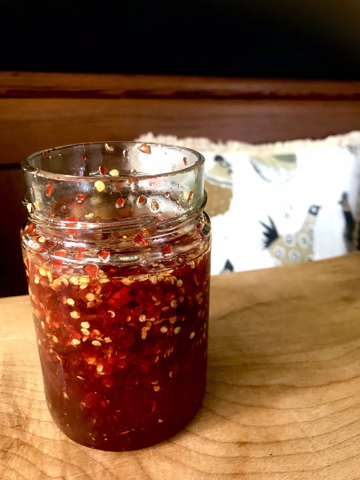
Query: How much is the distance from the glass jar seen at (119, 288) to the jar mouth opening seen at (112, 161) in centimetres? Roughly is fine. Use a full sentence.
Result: A straight line from the glass jar seen at (119, 288) to the jar mouth opening seen at (112, 161) would be 7 cm long.
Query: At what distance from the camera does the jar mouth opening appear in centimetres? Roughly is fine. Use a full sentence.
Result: Looking through the camera, the jar mouth opening is about 26 cm away.
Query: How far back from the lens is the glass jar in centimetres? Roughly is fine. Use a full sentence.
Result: From the viewpoint of this photo, the glass jar is 21 cm away.
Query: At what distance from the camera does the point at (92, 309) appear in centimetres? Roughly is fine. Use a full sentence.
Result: From the lens, the point at (92, 309) is about 21 cm away.
